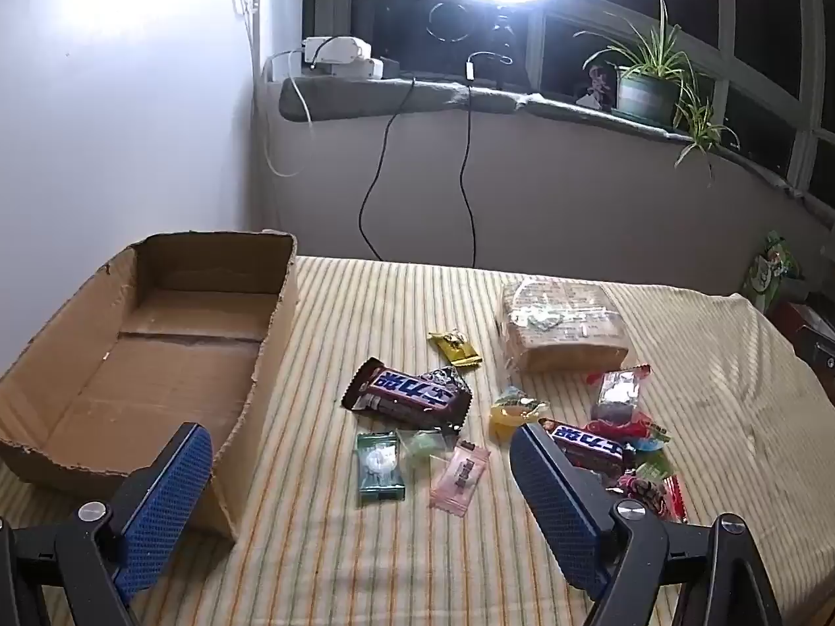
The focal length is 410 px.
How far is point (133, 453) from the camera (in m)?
0.22
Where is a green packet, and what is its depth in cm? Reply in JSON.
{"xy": [380, 464], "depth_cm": 22.3}
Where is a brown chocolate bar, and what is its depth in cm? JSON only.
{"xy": [407, 397], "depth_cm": 25.3}
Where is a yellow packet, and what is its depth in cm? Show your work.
Location: (455, 348)
Endpoints: (440, 332), (473, 368)
Size in the image = sqrt((473 - 440)^2 + (368 - 332)^2) = 49 px
Actual size: about 3.9 cm
Depth = focal length * actual size / size in the image = 410 * 3.9 / 49 = 32.6 cm
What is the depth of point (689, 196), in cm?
59.9
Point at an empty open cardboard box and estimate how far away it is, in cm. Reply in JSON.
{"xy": [184, 338], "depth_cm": 31.5}
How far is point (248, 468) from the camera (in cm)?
19.9
